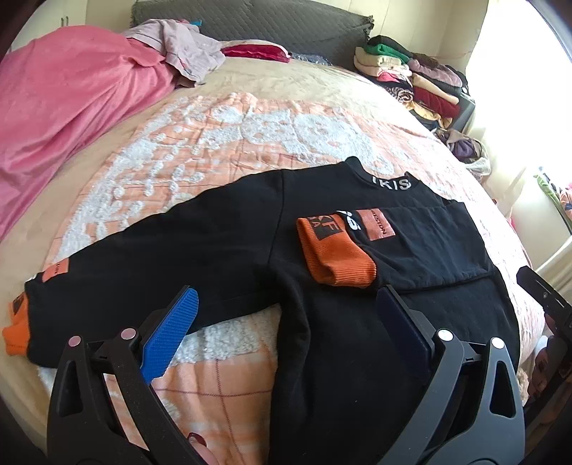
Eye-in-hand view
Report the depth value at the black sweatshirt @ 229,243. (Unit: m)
Depth: 0.197 m.
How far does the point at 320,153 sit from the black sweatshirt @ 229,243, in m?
Approximately 0.243 m.
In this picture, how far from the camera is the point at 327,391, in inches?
Roughly 4.9 in.
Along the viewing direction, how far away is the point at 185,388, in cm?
Depth: 11.6 cm.
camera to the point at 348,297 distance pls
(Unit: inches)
About 7.3 in.
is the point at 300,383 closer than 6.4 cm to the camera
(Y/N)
N
